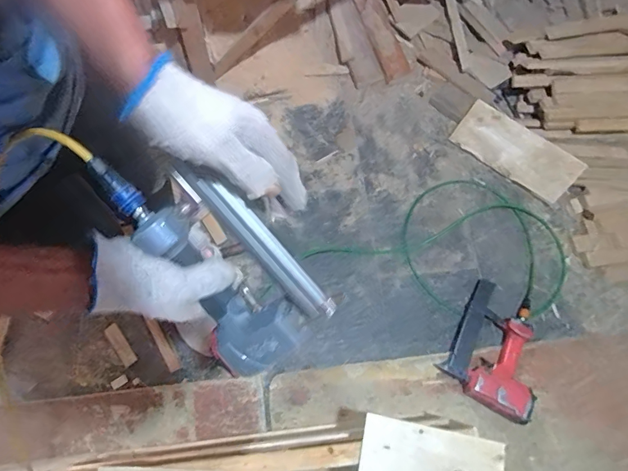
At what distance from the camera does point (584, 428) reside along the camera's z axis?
3.566ft

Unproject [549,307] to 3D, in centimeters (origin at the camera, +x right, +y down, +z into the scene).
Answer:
(63.3, 19.5, 117.9)

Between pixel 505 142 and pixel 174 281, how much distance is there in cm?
120.2

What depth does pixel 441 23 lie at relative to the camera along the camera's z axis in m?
1.436

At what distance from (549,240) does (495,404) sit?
19.57 inches

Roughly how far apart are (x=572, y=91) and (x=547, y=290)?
0.581 meters

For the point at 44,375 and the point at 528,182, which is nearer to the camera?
the point at 44,375

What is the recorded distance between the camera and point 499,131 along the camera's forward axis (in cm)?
129.2

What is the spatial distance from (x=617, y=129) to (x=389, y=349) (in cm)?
90.0

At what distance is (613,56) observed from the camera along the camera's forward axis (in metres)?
1.274

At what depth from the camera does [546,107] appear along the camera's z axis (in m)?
1.296

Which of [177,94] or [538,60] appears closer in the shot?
[177,94]

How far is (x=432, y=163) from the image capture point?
4.361 feet

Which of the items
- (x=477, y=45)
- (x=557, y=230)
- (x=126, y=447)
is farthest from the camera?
(x=477, y=45)

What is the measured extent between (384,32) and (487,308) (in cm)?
95.2

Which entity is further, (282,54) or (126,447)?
(282,54)

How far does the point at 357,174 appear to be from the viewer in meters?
1.321

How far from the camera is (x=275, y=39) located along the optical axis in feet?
4.669

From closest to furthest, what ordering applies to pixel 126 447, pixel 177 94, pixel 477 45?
pixel 177 94 → pixel 126 447 → pixel 477 45

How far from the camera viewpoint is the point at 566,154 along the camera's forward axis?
1235 millimetres

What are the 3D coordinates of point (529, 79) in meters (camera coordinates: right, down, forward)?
(0.644, -0.471, 1.303)

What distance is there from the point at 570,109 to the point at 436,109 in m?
0.366

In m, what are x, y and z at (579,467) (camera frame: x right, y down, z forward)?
(0.635, 0.560, 1.051)
